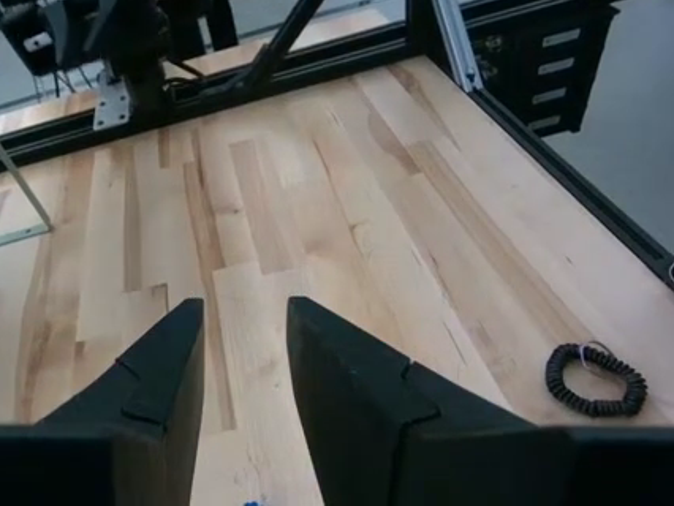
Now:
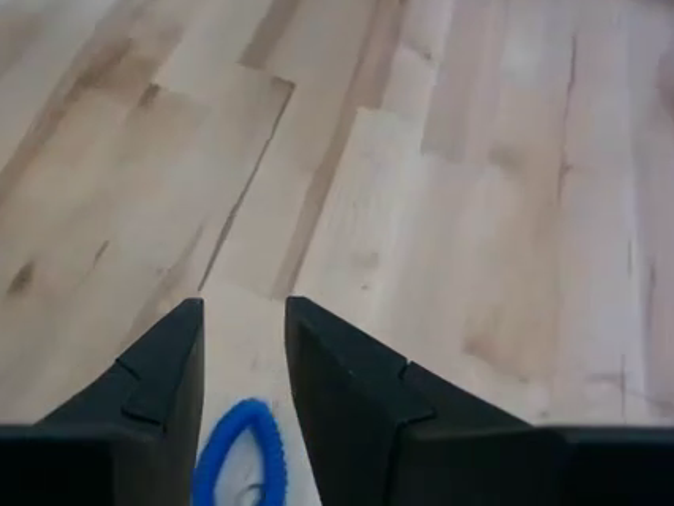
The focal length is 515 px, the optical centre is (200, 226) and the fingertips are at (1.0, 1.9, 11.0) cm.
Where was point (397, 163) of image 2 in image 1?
[253, 292]
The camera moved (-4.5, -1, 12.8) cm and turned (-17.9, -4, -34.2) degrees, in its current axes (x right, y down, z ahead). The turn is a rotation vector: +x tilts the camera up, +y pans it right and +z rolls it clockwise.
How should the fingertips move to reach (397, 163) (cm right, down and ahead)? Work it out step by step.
Same point in image 1: (253, 292)
Lens distortion: small
Corrected for the turn = (253, 292) rotated by (17.9, 4, 34.2) degrees = (288, 168)
Shift in x = 288 − 397 = -109 px
Pixels from centre = 288 − 200 = 88 px
Depth = (focal length × move right − pixels from centre × move ahead) ÷ shift = (515 × (-4.5) − 88 × 12.8) ÷ (-109) = (-2317.5 − 1126.4) ÷ (-109) = -3443.9 ÷ (-109) = 31.6 cm
Right of the camera = (x − centre x) × depth ÷ focal length = (397 − 200) × 31.6 ÷ 515 = 12.1 cm
Down from the camera = (y − centre y) × depth ÷ focal length = (163 − 226) × 31.6 ÷ 515 = -3.9 cm
Offset = (right, down, depth) − fingertips = (12.1, -3.9, 31.6) − (1.0, 1.9, 11.0) = (11.1, -5.8, 20.6) cm
Is that point where the fingertips would close? no
